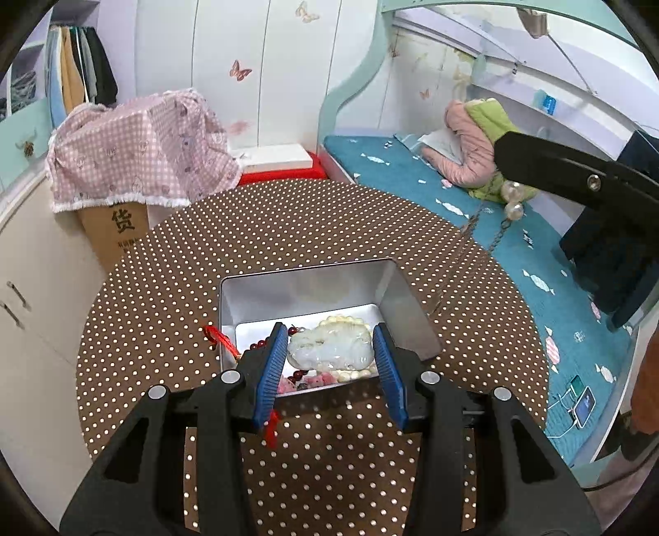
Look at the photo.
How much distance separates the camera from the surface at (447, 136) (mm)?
approx. 1216 mm
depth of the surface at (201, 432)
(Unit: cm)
approx. 4.9 cm
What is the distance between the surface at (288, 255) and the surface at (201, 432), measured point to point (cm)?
approx. 25.5 cm
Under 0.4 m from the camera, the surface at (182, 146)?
no
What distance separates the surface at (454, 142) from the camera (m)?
approx. 1.183 m
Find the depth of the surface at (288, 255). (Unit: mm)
approx. 298 mm
